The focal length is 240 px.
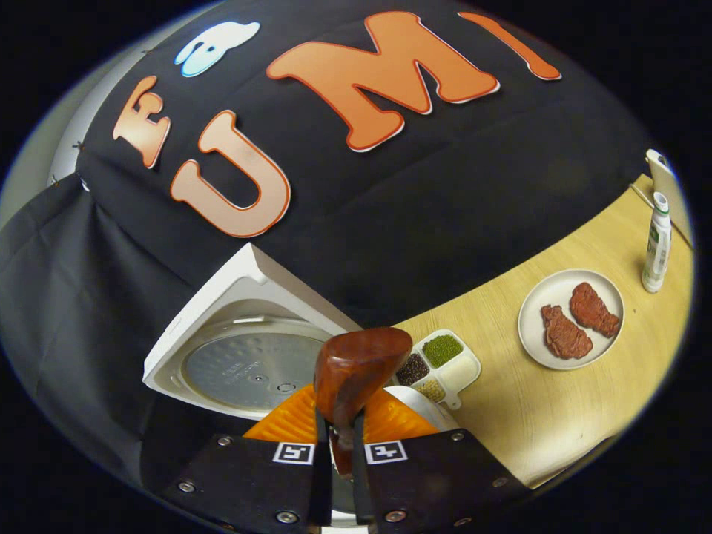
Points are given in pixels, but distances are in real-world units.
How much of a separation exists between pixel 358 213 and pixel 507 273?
363 millimetres

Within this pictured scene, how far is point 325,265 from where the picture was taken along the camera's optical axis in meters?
0.53

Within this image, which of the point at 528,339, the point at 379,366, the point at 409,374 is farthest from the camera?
the point at 409,374

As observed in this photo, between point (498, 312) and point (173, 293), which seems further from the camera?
point (173, 293)

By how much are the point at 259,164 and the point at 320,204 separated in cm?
15.6

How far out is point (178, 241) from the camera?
468 mm

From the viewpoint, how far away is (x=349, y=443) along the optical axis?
8.4 cm

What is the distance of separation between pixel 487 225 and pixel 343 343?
1.636 ft

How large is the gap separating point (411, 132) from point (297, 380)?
46.5cm

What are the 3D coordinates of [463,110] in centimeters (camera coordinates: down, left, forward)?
(-33.2, -21.2, 32.2)

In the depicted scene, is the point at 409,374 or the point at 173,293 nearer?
the point at 409,374

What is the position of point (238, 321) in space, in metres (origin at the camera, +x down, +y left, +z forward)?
(0.044, 0.083, 0.151)

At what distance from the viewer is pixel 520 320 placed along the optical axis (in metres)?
0.33

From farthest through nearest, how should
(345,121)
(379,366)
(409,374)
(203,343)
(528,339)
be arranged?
1. (409,374)
2. (345,121)
3. (528,339)
4. (203,343)
5. (379,366)

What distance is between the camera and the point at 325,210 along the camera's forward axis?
1.507 ft

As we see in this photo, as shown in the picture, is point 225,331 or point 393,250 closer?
point 225,331

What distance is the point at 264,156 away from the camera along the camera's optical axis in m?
0.39

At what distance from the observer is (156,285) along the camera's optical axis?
1.754ft

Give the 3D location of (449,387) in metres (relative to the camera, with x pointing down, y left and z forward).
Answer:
(0.233, -0.165, 0.341)

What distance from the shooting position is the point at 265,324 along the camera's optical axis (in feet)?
0.52

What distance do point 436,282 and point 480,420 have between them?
36.3 cm

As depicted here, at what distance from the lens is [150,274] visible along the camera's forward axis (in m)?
0.51

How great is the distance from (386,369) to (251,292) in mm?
100
